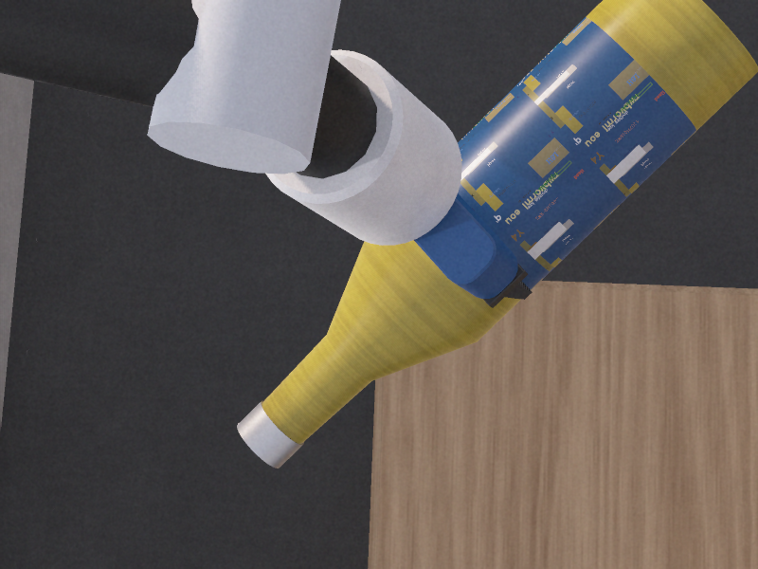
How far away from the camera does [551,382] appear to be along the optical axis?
1138 mm

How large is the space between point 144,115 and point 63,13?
1.121 meters

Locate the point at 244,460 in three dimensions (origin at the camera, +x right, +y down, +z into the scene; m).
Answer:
(-0.129, 0.170, 1.588)

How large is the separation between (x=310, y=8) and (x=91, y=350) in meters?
1.096

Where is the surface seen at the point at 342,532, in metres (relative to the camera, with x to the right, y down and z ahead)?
(-0.035, 0.237, 1.575)

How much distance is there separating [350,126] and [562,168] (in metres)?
0.179

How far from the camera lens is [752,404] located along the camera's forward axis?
44.70 inches

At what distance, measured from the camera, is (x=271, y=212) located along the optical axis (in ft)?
5.358

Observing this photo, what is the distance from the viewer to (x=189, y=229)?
1630 mm

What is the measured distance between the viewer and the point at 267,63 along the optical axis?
54.3 cm

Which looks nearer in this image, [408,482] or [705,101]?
[705,101]

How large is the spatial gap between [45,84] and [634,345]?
2.517 feet

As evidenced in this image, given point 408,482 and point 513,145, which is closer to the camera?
point 513,145

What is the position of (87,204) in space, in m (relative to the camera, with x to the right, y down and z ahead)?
(-0.289, -0.080, 1.635)

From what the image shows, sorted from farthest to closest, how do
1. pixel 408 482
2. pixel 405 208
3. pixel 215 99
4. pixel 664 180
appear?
pixel 664 180, pixel 408 482, pixel 405 208, pixel 215 99

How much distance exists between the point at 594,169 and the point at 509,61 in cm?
92.0

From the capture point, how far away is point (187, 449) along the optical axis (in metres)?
1.590

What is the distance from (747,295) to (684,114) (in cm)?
41.5

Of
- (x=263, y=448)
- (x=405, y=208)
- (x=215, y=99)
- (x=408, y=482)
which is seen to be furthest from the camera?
(x=408, y=482)

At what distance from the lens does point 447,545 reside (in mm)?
1118

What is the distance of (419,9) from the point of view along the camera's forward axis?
65.85 inches

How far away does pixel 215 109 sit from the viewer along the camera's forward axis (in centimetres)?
53.8
